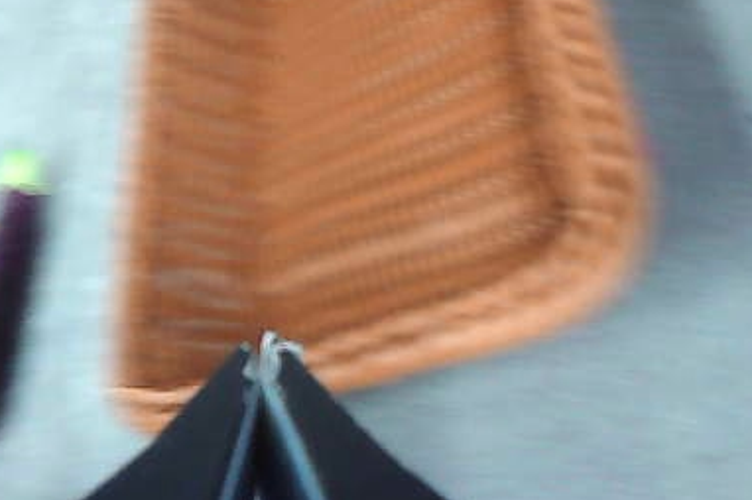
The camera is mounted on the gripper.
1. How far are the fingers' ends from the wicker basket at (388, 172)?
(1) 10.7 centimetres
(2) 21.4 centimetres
2
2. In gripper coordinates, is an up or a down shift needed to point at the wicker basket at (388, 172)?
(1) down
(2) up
1
